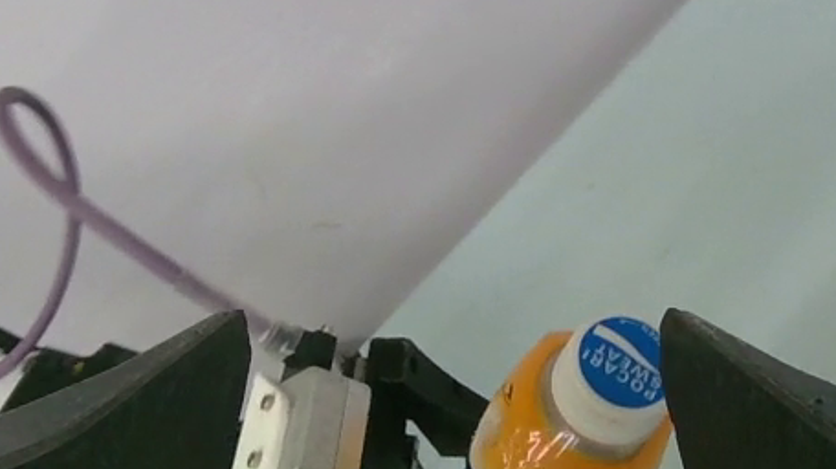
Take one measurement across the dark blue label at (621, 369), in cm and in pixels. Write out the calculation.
Actual size: about 2.4 cm
Edge pixels: (621, 317), (621, 407)
Apparent size = 407 - 317 = 90 px
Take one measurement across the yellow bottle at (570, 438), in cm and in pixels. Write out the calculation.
Actual size: about 5.2 cm
Edge pixels: (487, 411), (657, 467)
Apparent size = sqrt((657 - 487)^2 + (467 - 411)^2) = 179 px
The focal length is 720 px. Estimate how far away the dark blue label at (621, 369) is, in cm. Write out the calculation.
Depth = focal length * actual size / apparent size = 720 * 2.4 / 90 = 19.2 cm
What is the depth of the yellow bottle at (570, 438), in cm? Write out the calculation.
Depth = focal length * actual size / apparent size = 720 * 5.2 / 179 = 20.9 cm
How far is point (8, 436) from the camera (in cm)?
8.4
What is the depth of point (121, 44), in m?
0.681
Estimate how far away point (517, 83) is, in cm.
87.4
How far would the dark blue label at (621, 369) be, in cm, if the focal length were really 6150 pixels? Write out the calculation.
Depth = focal length * actual size / apparent size = 6150 * 2.4 / 90 = 164.0 cm
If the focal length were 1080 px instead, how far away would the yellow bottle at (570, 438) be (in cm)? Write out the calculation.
Depth = focal length * actual size / apparent size = 1080 * 5.2 / 179 = 31.4 cm
